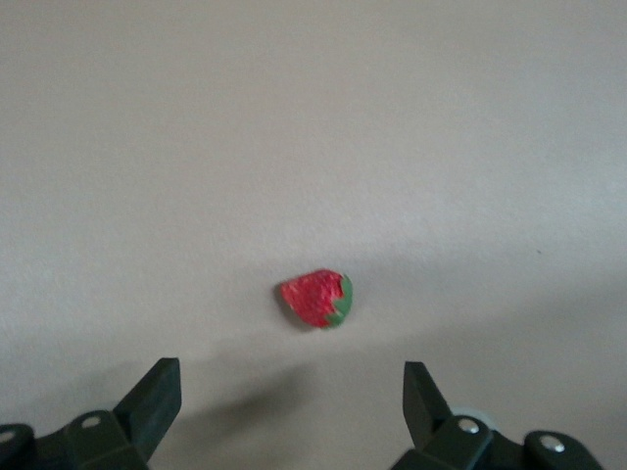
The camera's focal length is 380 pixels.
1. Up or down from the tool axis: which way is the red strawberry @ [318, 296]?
Up.
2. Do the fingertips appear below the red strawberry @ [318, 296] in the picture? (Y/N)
Y.
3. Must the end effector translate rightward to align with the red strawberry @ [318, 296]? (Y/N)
Y.
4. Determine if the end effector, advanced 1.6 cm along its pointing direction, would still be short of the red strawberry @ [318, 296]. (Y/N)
Y.
